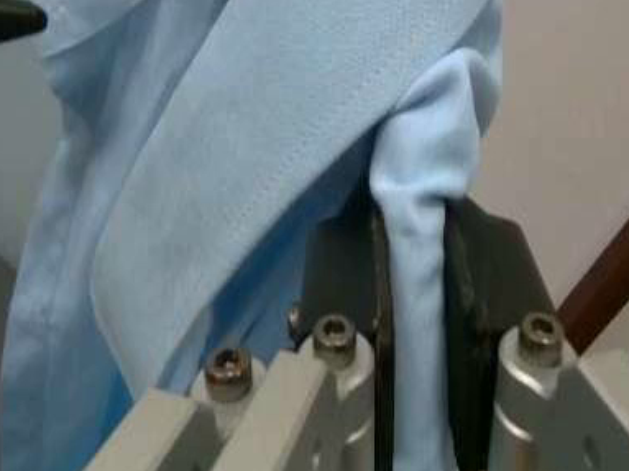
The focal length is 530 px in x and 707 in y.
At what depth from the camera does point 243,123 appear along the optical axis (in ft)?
0.413

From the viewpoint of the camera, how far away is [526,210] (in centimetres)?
68.2

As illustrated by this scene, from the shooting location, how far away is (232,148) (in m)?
0.128

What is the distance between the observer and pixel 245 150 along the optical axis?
0.415ft
